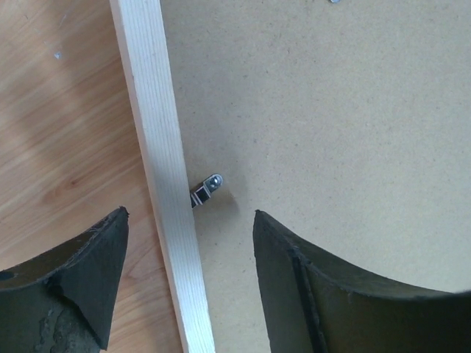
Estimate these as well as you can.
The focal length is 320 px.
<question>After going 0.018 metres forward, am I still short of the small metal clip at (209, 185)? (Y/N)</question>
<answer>Y</answer>
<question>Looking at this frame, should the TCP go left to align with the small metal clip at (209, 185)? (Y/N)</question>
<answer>N</answer>
